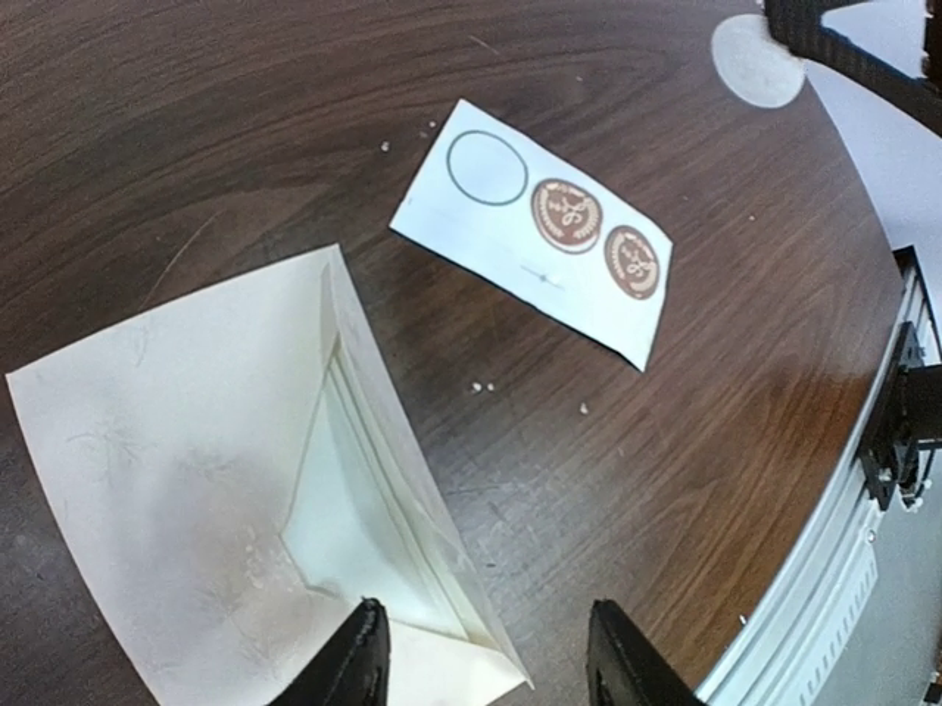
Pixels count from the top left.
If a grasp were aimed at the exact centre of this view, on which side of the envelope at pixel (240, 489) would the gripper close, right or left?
Right
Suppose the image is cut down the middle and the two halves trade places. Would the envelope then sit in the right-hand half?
Yes
